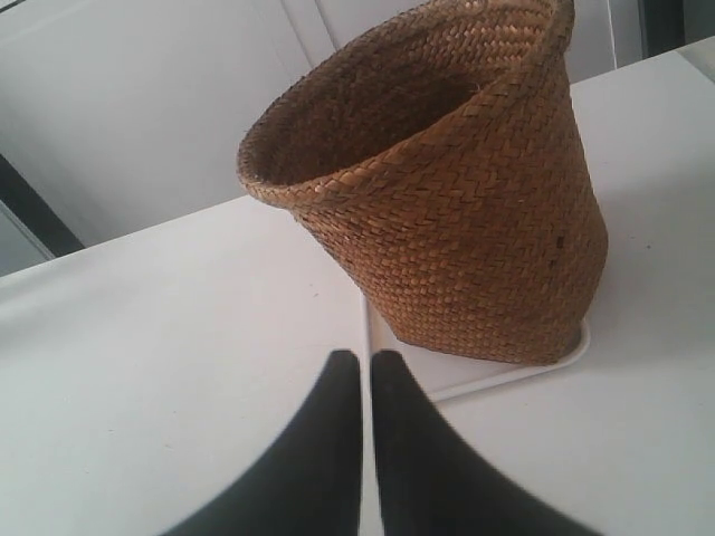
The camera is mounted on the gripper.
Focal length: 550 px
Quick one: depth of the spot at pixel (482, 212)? About 34.4 centimetres from the camera.
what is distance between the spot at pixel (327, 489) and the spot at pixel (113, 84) I get 140.1 centimetres.
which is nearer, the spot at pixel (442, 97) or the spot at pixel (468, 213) Going with the spot at pixel (468, 213).
